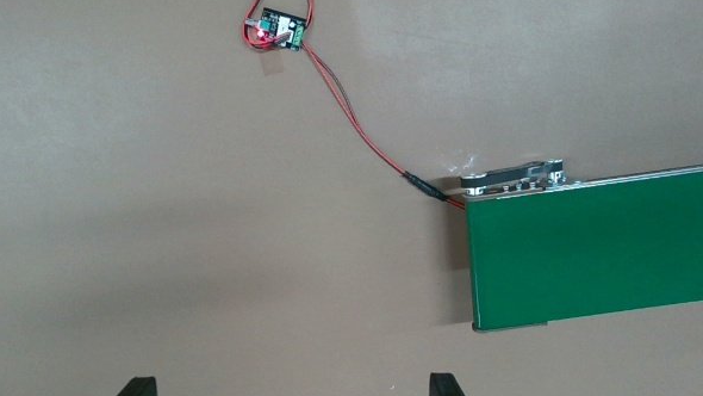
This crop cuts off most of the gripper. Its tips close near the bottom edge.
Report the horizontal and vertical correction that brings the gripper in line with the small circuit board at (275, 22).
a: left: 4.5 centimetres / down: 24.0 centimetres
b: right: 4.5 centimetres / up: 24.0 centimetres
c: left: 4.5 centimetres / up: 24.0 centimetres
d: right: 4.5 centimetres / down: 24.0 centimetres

c

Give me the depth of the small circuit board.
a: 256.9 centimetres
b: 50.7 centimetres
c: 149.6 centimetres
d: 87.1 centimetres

b

